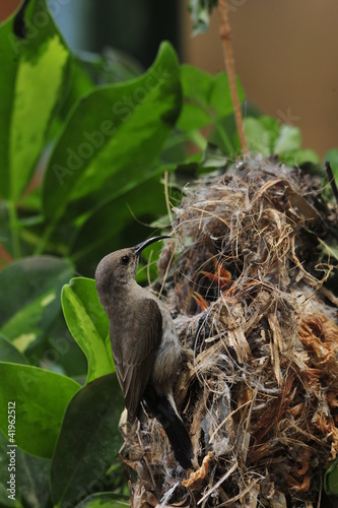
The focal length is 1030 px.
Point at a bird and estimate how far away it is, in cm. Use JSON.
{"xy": [142, 344], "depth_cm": 40.7}
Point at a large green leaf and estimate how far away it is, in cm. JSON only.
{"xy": [113, 138], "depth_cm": 51.3}
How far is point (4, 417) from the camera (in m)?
0.425
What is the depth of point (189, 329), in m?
0.406
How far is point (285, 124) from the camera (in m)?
0.553
